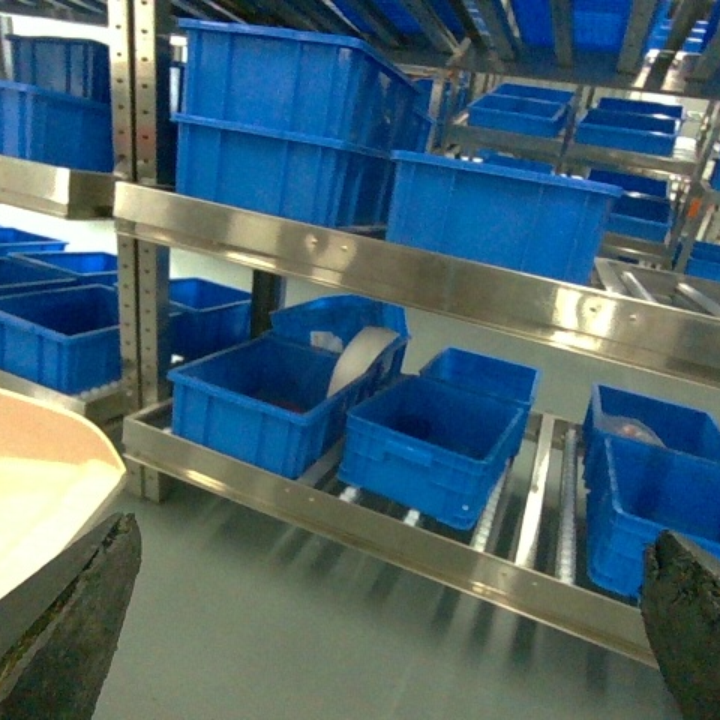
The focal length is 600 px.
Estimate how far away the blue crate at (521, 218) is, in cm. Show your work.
Actual size: about 32.9 cm
Edges: (395, 192), (602, 236)
Size in the image = sqrt((602 - 395)^2 + (236 - 192)^2) = 212 px
Distance from the camera = focal length * actual size / size in the image = 600 * 32.9 / 212 = 93.1 cm
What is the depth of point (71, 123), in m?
1.357
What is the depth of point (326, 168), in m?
1.055
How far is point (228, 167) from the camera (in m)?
1.140
